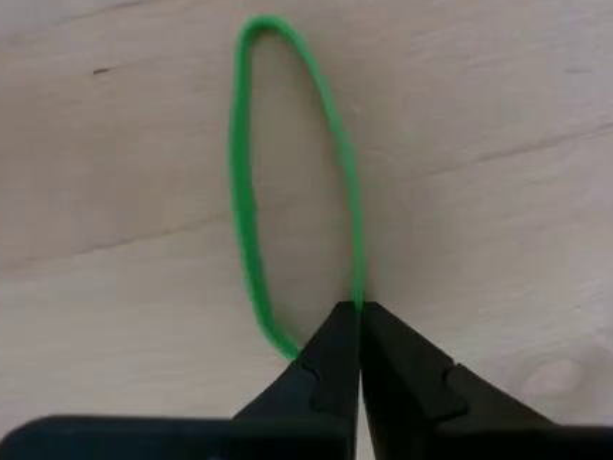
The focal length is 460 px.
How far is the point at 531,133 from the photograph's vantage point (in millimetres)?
94

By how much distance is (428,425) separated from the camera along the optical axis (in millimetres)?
58

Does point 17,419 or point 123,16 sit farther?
point 17,419

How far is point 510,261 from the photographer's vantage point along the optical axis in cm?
10.2

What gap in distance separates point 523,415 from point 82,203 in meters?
0.092

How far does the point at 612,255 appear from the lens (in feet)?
0.334

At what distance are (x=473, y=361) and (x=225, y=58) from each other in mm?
88

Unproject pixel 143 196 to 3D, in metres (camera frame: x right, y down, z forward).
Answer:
(-0.035, -0.007, 0.099)

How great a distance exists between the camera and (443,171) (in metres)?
0.096

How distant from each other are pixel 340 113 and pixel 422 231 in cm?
3.1

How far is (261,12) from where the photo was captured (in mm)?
87

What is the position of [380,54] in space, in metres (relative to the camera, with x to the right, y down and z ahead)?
(0.014, -0.034, 0.090)

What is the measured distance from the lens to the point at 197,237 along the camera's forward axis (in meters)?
0.101

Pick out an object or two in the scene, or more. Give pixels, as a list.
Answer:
- green band (248, 197)

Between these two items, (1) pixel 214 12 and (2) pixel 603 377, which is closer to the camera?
(1) pixel 214 12

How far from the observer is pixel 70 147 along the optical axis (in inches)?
3.76

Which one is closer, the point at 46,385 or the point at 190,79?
the point at 190,79

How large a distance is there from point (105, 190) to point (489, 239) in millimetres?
84
